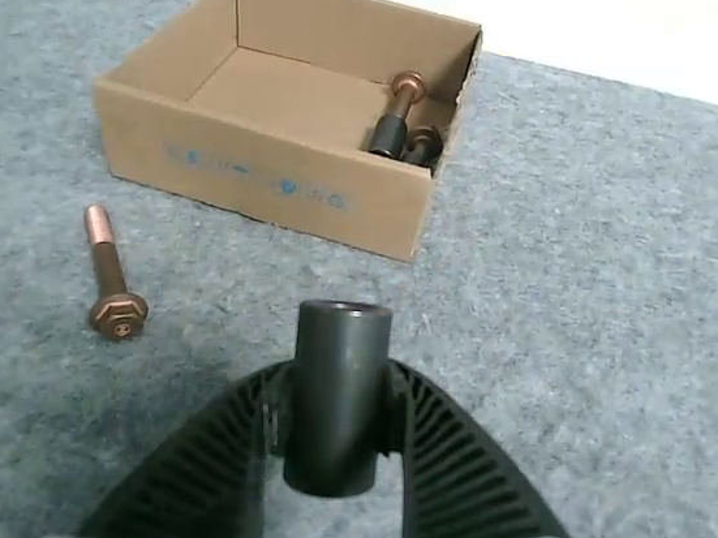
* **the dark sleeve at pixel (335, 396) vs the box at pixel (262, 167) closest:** dark sleeve
